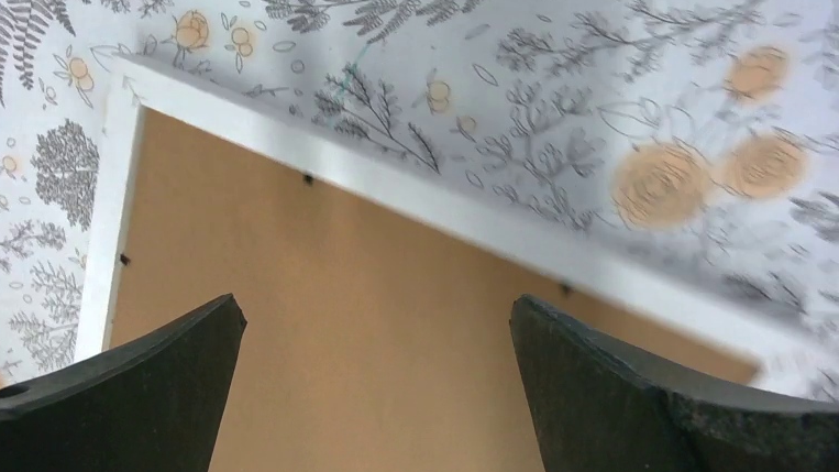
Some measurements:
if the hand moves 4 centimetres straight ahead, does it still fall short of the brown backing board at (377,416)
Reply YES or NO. NO
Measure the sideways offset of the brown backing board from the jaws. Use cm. right: 0.1
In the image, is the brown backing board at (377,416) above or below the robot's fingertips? below
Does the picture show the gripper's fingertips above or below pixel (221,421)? above
